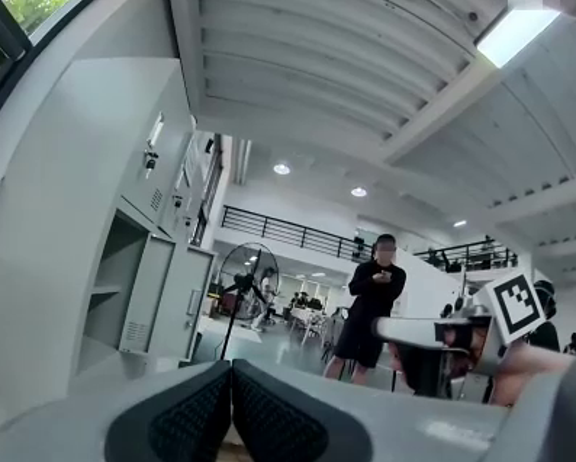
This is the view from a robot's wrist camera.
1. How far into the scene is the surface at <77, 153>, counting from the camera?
37.5 cm
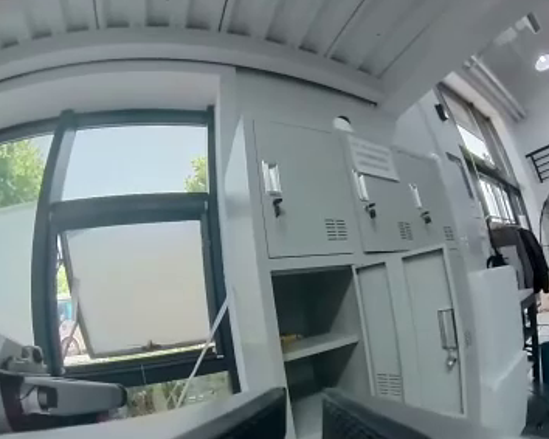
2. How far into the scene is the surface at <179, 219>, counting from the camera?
131.4 cm
